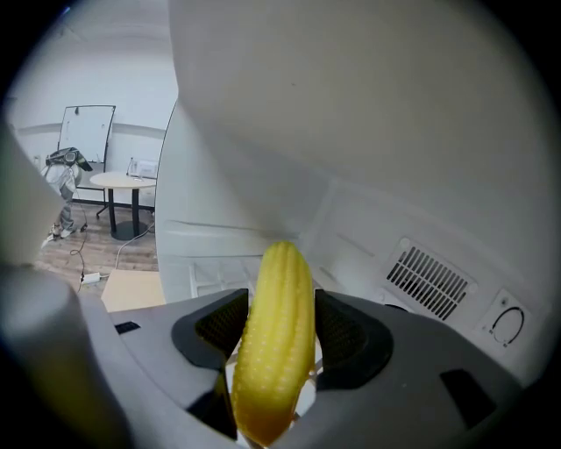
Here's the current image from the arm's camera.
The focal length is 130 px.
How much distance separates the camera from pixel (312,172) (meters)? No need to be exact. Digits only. 0.15
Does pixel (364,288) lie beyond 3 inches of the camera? Yes.
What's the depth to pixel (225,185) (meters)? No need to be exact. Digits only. 0.11
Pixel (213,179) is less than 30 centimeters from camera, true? Yes.
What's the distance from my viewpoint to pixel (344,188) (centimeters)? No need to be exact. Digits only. 17
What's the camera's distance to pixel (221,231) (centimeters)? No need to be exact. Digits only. 13
